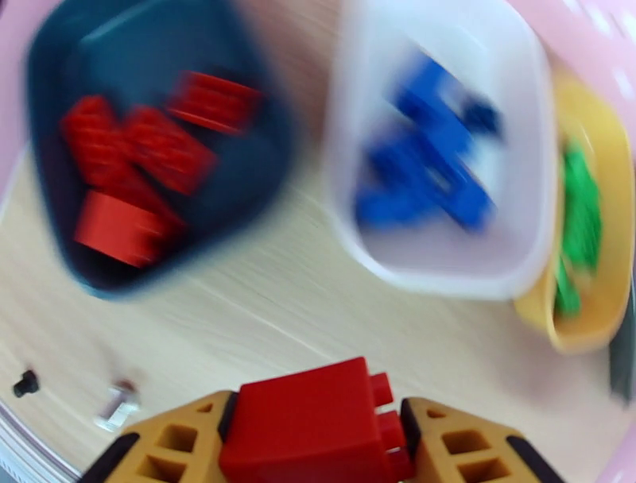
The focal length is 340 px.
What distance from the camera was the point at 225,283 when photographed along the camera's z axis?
0.754 ft

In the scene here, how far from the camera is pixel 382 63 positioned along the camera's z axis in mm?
235

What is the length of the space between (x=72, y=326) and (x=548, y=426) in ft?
1.764

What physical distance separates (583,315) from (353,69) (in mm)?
324

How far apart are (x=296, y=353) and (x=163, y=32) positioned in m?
0.281

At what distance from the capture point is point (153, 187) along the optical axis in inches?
8.43

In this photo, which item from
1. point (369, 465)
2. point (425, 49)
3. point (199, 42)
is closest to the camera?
point (369, 465)

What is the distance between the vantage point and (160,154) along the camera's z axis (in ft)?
0.642

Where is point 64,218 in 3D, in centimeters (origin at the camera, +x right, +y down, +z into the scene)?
(-16.2, -1.9, 16.1)

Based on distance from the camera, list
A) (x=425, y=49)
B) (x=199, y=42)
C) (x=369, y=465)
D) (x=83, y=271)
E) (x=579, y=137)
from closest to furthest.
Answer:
1. (x=369, y=465)
2. (x=83, y=271)
3. (x=199, y=42)
4. (x=425, y=49)
5. (x=579, y=137)

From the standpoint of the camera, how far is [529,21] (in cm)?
25.9

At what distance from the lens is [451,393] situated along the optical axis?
266 mm

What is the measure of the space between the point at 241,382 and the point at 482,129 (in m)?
0.274

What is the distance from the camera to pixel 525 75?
0.685 ft

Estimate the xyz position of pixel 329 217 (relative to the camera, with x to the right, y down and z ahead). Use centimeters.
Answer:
(0.6, -2.2, 23.9)

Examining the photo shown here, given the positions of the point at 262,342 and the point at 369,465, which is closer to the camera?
the point at 369,465

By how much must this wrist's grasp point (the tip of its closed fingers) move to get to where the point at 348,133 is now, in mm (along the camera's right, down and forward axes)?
(13, -109, 81)

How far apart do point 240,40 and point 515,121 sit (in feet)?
0.729

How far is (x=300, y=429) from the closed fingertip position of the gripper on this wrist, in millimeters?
27

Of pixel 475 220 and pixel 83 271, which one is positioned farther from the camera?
pixel 475 220

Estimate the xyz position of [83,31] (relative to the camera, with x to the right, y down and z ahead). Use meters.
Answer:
(-0.204, -0.187, 0.174)

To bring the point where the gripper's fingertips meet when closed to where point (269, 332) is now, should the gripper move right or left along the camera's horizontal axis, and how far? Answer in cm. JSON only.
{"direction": "left", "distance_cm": 4.0}

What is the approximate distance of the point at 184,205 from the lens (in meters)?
0.219

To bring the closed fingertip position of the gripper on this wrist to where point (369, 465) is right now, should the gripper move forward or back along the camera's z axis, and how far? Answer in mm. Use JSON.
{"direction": "back", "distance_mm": 32}

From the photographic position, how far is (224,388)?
0.765 ft

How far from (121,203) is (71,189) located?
2.45 inches

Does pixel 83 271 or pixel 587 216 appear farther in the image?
pixel 587 216
